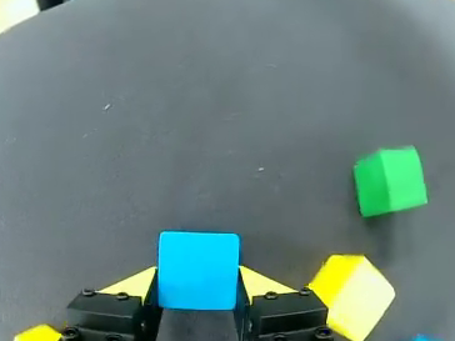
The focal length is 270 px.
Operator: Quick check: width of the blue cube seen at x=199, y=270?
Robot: approx. 2.9cm
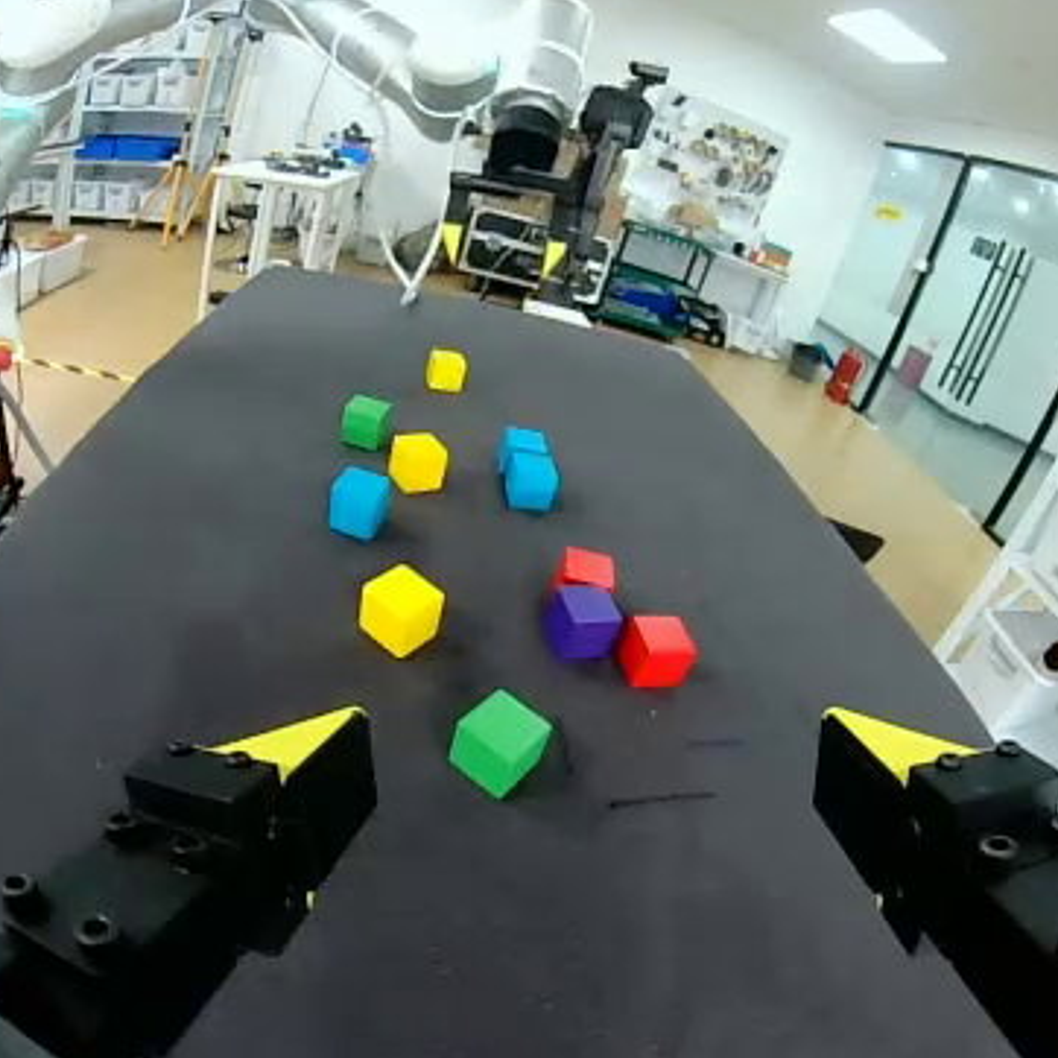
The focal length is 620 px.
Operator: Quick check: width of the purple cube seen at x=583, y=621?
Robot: approx. 4.0cm
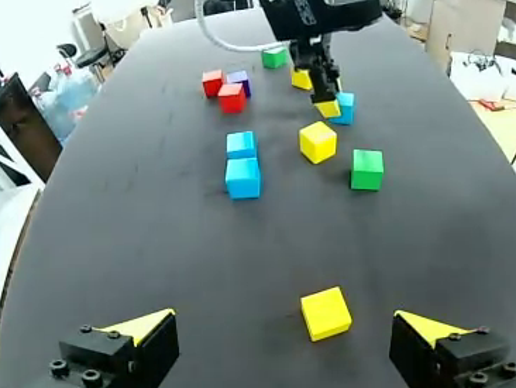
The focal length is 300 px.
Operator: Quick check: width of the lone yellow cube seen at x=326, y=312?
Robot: approx. 3.3cm
